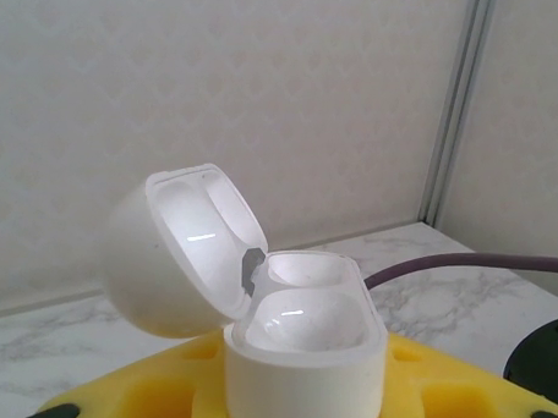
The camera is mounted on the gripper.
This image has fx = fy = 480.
**Question:** By how much does the camera's distance to pixel 496,251 exceed its distance to pixel 163,25? [cm] Roughly is fine. Leave out the unit.
**Answer:** 33

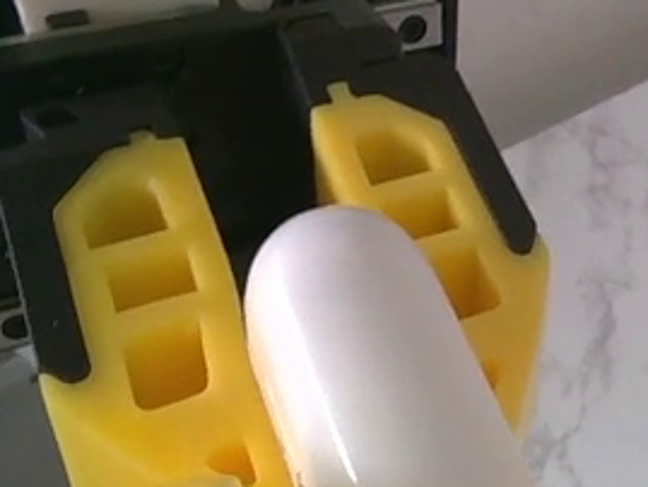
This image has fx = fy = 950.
**Question:** By how much does the camera's distance to pixel 427,119 exceed its distance to pixel 311,307? [cm] Roughly is fine. Leave out the unit.
**Answer:** 4

